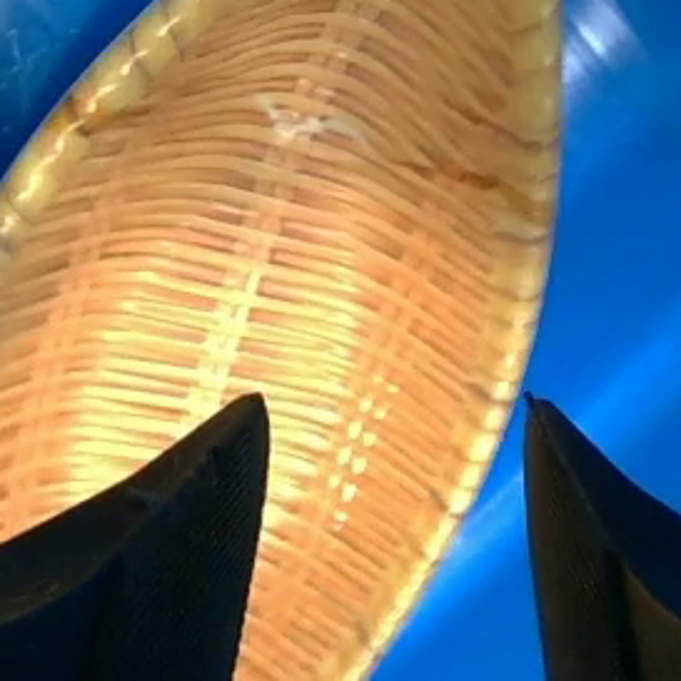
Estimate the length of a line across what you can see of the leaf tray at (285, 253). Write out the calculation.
Real size ≈ 9.2 cm
Edge pixels: (86, 74), (533, 333)
Apparent size = sqrt((533 - 86)^2 + (333 - 74)^2) = 517 px
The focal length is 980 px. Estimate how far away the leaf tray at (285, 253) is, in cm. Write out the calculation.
Depth = focal length * real size / apparent size = 980 * 9.2 / 517 = 17.4 cm
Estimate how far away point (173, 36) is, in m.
0.154
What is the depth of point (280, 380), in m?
0.195
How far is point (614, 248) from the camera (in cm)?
22.5
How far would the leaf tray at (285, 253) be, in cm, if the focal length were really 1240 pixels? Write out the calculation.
Depth = focal length * real size / apparent size = 1240 * 9.2 / 517 = 22.1 cm
